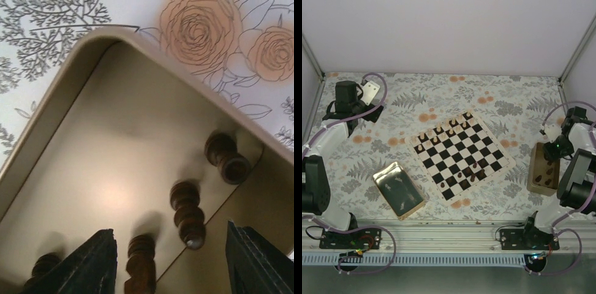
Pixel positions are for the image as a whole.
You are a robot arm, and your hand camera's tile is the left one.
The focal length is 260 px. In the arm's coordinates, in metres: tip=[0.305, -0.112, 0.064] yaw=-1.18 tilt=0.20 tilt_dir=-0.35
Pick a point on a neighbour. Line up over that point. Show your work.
Neighbour: at (187, 214)
Spot straight below the gripper: (165, 182)
Offset right in the picture ≈ 0.009 m
Offset up in the picture ≈ -0.008 m
Picture right, in the arm's axes = (cos(yaw), sin(yaw)) = (cos(-1.18), sin(-1.18)) = (0.381, -0.925)
Picture up, in the arm's axes = (-sin(yaw), cos(yaw)) = (0.925, 0.381)
Move = offset right · picture right + offset up · picture up = 0.009 · (0.381, -0.925) + (-0.008) · (0.925, 0.381) = (-0.004, -0.011) m
New position = tip + move = (0.305, -0.112) + (-0.004, -0.011) = (0.301, -0.123) m
Distance to move = √((-0.004)² + (-0.011)²) = 0.012 m
Lined up before moving (within 0.02 m)? 0.012 < 0.02, so yes
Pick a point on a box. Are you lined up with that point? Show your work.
Box: at (113, 147)
Spot straight below the gripper: (165, 182)
Offset right in the picture ≈ -0.026 m
Offset up in the picture ≈ 0.021 m
Picture right, in the arm's axes = (cos(yaw), sin(yaw)) = (cos(-1.18), sin(-1.18)) = (0.381, -0.925)
Picture up, in the arm's axes = (-sin(yaw), cos(yaw)) = (0.925, 0.381)
Move = offset right · picture right + offset up · picture up = -0.026 · (0.381, -0.925) + 0.021 · (0.925, 0.381) = (0.010, 0.032) m
New position = tip + move = (0.305, -0.112) + (0.010, 0.032) = (0.315, -0.080) m
Distance to move = √(0.010² + 0.032²) = 0.034 m
Lined up (within 0.02 m)? 0.034 ≥ 0.02, so no
